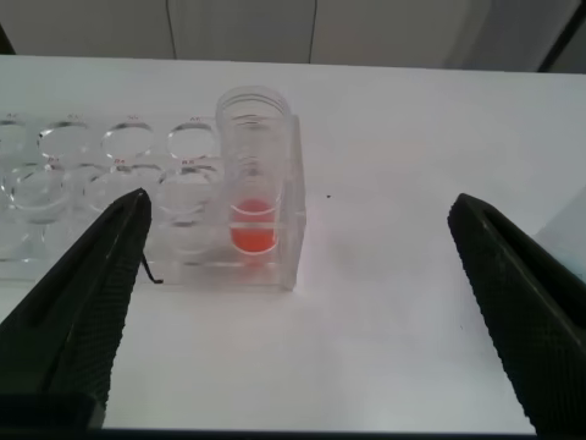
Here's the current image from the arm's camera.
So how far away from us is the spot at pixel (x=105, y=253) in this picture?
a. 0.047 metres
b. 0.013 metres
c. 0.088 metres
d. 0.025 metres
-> c.
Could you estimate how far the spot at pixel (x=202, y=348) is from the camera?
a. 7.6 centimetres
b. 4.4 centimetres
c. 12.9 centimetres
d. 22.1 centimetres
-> d.
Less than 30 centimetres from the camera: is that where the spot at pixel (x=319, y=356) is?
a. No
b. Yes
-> b.
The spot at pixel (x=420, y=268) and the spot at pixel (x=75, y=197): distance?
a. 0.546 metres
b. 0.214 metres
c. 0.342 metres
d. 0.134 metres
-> b.
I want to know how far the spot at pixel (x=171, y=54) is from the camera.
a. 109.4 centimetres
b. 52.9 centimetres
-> a.
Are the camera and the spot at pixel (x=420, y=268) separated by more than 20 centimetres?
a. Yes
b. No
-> a.
